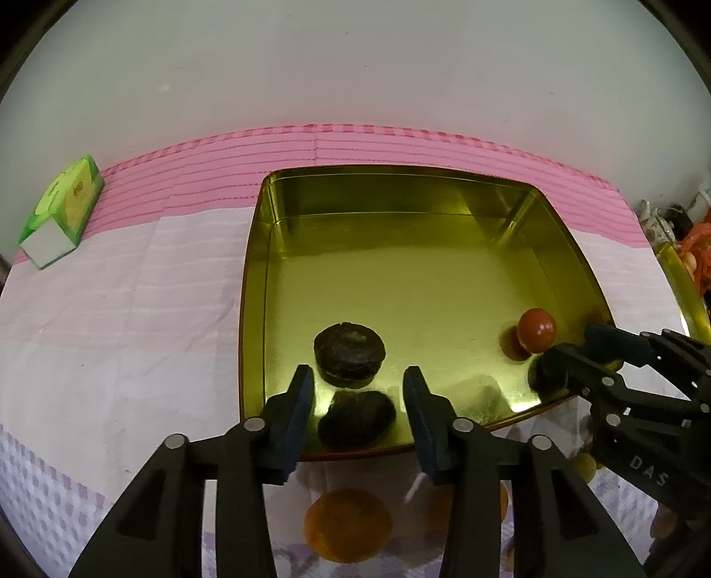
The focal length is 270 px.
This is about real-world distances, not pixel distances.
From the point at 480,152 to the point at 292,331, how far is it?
0.32m

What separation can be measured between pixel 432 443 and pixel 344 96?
0.35m

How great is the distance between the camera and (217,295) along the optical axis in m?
0.17

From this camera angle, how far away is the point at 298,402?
90mm

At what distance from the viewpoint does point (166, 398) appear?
13.4 centimetres

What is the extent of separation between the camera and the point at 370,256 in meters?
0.20

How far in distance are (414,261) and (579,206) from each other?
0.30 meters

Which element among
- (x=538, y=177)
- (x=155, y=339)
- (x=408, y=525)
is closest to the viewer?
(x=408, y=525)

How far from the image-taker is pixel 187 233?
0.20m

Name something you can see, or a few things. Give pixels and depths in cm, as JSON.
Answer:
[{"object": "tomato", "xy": [537, 330], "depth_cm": 15.0}, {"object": "gold metal tray", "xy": [400, 213], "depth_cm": 22.2}]

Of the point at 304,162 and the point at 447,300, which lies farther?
the point at 304,162

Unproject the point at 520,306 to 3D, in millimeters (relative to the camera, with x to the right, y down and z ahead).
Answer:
(128, 5, 187)

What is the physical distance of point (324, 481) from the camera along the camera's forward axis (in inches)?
4.85

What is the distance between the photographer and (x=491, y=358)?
165 millimetres

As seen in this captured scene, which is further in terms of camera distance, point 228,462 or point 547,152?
point 547,152

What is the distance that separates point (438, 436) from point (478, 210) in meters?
0.21

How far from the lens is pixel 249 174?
240 mm

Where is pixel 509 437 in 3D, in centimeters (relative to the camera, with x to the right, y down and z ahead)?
(9.8, 8.7, 13.9)
